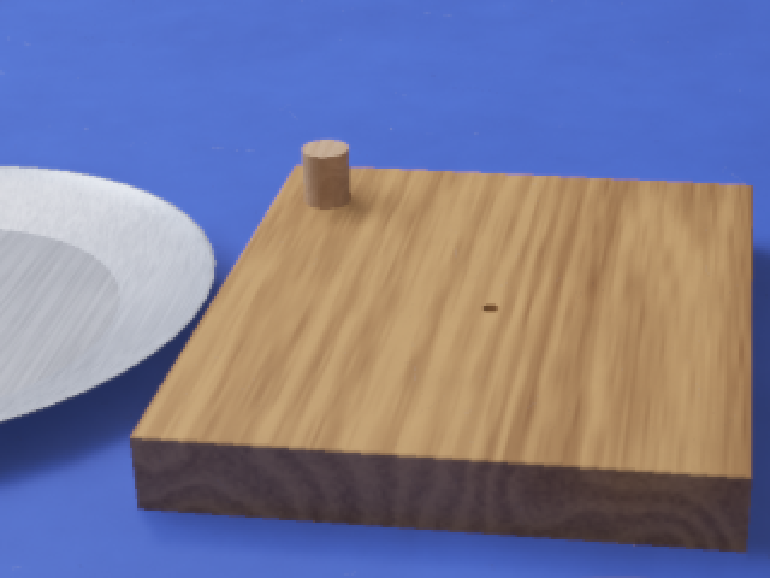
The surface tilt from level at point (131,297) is 15 degrees.
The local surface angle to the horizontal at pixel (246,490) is 90 degrees.
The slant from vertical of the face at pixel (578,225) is 90 degrees.
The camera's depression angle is 26 degrees.
